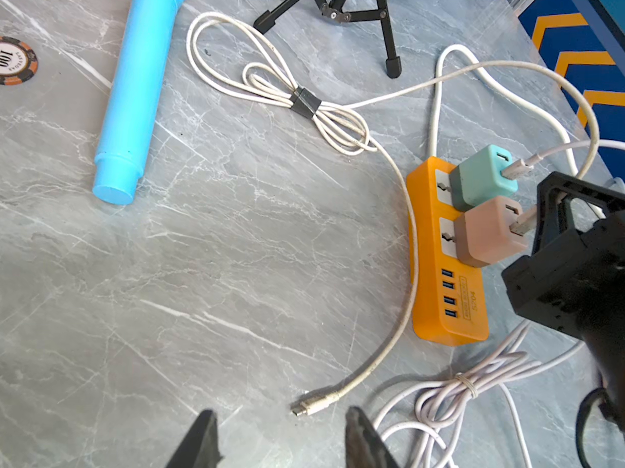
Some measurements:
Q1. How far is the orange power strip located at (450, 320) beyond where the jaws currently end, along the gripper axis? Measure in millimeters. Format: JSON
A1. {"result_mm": 144}

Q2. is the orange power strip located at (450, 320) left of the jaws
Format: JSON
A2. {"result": false}

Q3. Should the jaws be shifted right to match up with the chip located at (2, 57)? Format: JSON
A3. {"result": false}

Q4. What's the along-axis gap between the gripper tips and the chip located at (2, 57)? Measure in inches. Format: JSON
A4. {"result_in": 8.2}

